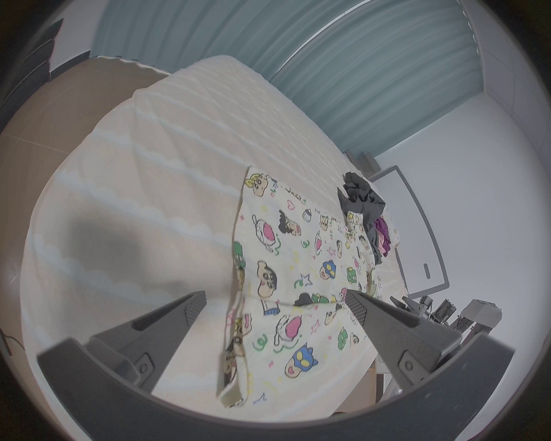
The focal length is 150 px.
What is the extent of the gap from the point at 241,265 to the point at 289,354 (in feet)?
0.404

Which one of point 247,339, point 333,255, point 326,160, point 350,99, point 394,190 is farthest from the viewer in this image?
point 394,190

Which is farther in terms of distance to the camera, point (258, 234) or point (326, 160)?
point (326, 160)

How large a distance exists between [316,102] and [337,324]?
1.579 m

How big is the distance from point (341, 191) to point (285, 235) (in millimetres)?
499

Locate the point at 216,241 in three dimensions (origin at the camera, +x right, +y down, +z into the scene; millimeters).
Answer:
(-69, 25, 169)

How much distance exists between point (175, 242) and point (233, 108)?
366 millimetres

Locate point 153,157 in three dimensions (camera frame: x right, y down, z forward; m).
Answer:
(-0.155, -0.080, 0.149)

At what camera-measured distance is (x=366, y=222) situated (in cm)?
57.3

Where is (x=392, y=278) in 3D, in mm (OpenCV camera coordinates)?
(771, 385, 778)

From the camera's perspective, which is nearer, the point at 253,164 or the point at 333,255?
the point at 253,164

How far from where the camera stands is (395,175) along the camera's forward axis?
4.797 ft

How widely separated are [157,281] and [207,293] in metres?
0.052

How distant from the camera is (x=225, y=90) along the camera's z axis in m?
0.347

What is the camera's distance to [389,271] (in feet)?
2.576

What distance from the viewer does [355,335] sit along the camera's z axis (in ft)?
0.845

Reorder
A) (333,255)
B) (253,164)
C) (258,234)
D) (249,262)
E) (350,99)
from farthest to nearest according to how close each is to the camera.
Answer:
1. (350,99)
2. (333,255)
3. (253,164)
4. (258,234)
5. (249,262)

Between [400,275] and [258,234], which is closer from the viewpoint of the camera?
[258,234]

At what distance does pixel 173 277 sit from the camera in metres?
0.122

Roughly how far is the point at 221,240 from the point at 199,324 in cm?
9.7

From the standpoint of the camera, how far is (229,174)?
0.741 feet

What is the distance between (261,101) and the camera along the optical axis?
47.9 centimetres

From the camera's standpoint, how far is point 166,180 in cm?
15.4
